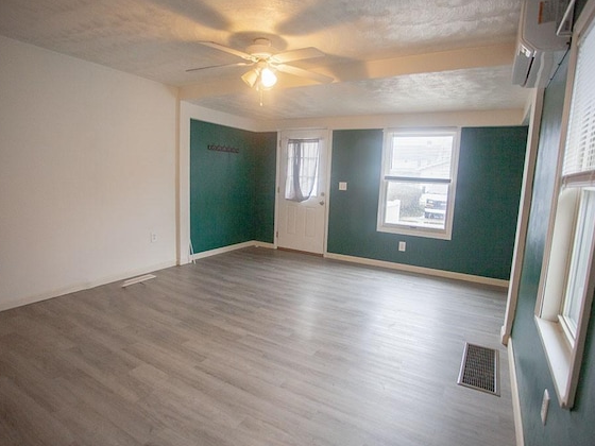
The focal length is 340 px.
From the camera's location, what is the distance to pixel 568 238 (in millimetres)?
1520

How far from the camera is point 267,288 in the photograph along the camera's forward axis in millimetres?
3870

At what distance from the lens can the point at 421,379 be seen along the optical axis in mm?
2190

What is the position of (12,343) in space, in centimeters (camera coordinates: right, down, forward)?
(-206, 87, 249)

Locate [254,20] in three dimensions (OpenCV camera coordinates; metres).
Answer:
(-0.30, -1.40, 2.33)

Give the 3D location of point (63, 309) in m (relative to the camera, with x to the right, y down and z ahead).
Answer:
(-2.13, 0.79, 3.12)

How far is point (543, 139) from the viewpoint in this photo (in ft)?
7.20

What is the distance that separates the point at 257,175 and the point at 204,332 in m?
3.75

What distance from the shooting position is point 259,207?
6.10 metres

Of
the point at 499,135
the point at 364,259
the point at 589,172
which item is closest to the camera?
the point at 589,172

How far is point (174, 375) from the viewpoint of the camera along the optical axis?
2.17 m

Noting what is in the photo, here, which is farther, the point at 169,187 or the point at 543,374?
the point at 169,187

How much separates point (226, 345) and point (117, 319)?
110 cm

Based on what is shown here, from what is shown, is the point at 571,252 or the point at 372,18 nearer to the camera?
the point at 571,252

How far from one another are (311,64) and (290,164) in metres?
2.63

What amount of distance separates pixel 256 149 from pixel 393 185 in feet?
8.30

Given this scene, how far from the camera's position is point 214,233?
532 centimetres

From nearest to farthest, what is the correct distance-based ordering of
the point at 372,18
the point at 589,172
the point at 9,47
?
the point at 589,172
the point at 372,18
the point at 9,47

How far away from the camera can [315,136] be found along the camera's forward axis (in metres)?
5.37

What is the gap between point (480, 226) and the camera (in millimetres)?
4322

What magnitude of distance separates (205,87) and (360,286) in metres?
3.01

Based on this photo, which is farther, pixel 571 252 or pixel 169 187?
pixel 169 187

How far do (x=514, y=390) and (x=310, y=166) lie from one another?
4.11 meters
